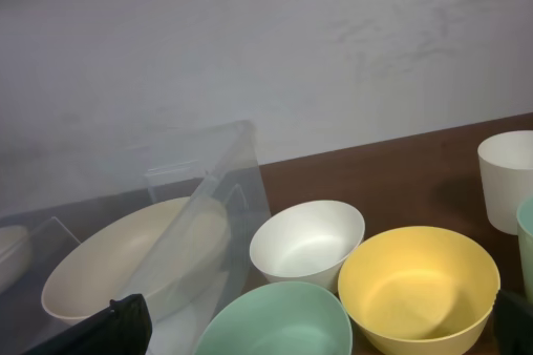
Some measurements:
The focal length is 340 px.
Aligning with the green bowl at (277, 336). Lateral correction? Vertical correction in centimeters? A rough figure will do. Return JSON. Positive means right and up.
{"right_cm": -3, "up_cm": -17}
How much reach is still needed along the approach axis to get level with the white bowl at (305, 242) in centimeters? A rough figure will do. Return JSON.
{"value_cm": 27}
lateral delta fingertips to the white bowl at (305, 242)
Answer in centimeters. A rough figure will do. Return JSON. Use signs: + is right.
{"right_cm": -1}
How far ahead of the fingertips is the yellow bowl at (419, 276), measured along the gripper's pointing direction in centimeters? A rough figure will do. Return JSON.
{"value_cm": 18}
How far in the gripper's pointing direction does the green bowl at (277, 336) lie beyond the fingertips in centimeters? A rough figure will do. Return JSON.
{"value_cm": 14}
